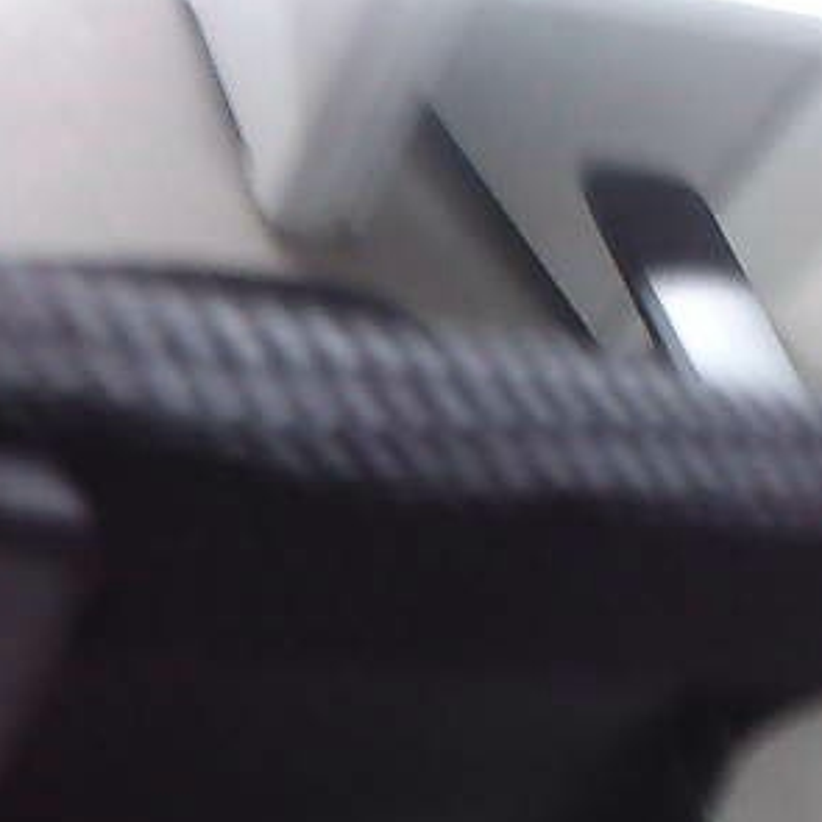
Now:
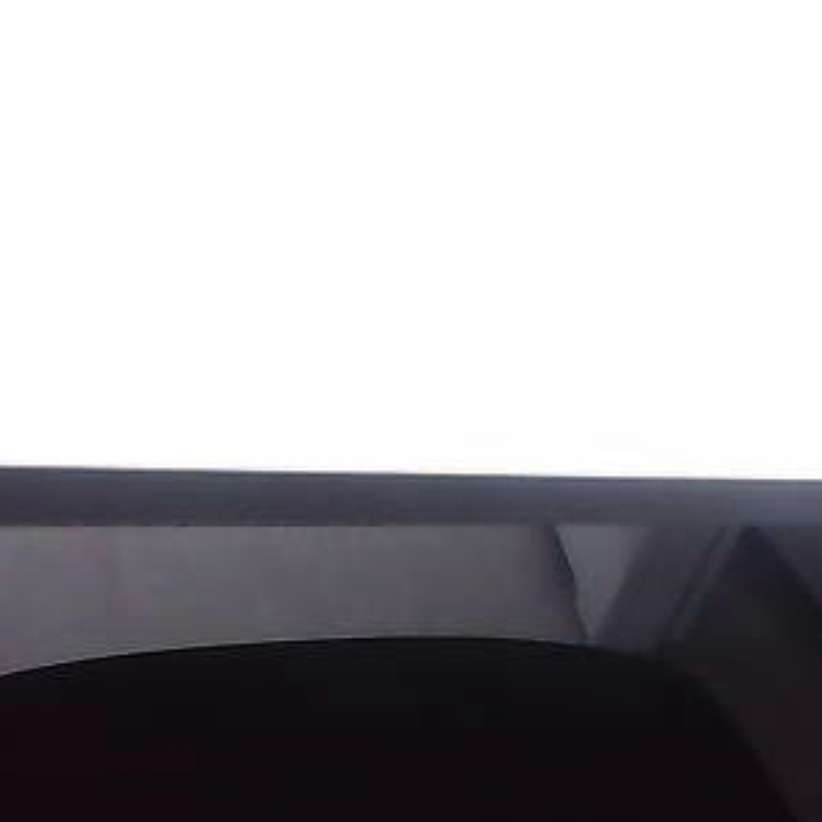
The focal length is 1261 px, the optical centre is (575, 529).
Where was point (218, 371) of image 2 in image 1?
out of view
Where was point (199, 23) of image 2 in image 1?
out of view
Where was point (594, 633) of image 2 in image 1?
[273, 205]
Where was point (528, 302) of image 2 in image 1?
out of view
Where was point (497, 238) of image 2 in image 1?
out of view
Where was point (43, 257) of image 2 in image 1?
out of view
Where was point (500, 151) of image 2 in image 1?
out of view
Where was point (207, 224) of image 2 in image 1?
out of view
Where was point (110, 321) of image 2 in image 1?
out of view
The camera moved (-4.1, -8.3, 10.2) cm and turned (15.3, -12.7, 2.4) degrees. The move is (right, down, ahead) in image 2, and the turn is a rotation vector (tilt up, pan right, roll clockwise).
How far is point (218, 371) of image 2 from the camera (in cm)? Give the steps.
Same point in image 1: out of view, so can't triangulate
Estimated depth ≈ 41.6 cm
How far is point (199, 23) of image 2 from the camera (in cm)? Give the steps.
Same point in image 1: out of view, so can't triangulate
Estimated depth ≈ 58.1 cm
